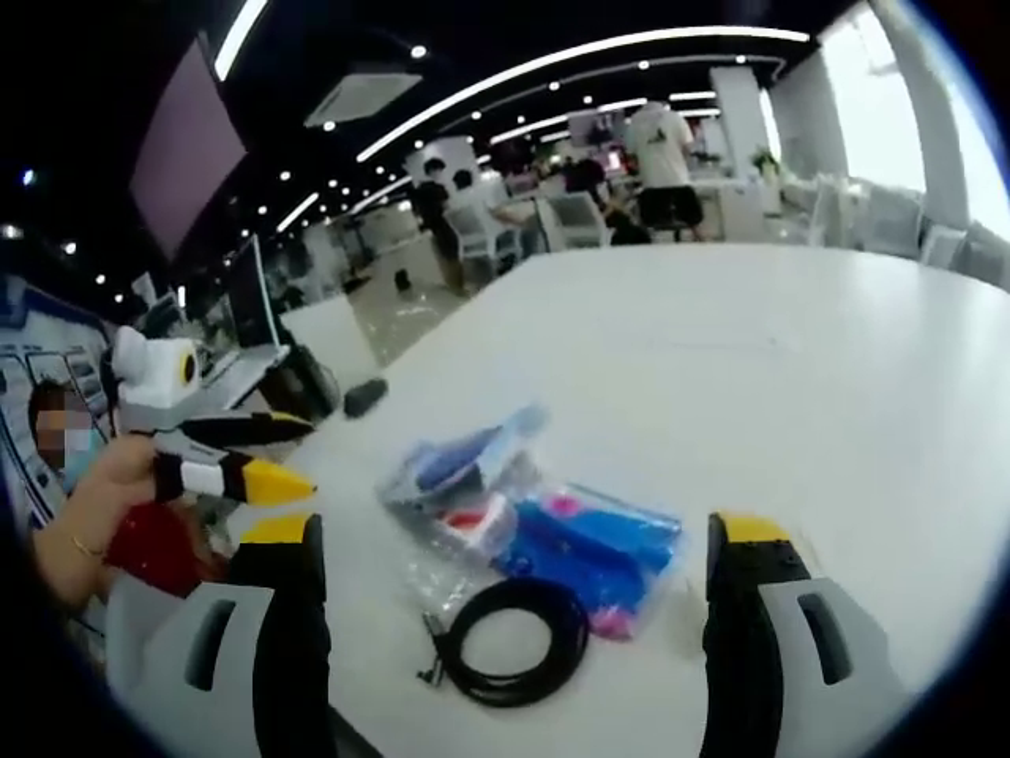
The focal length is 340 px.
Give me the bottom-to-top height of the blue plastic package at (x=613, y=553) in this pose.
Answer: Roughly 0.041 m
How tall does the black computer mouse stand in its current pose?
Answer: Roughly 0.028 m
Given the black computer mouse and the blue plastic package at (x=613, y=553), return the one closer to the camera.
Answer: The blue plastic package
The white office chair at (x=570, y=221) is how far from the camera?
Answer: Roughly 2.327 m
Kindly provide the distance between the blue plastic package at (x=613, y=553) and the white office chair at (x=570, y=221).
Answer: Roughly 2.499 m
